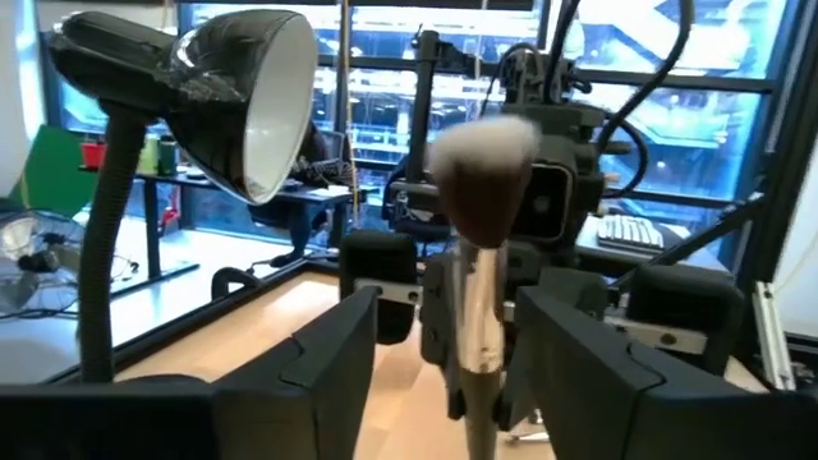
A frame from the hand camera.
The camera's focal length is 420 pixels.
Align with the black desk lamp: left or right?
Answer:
left
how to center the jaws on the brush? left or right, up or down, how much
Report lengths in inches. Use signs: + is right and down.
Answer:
0.1, -1.7
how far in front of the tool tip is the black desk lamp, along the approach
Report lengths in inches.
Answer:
6.7
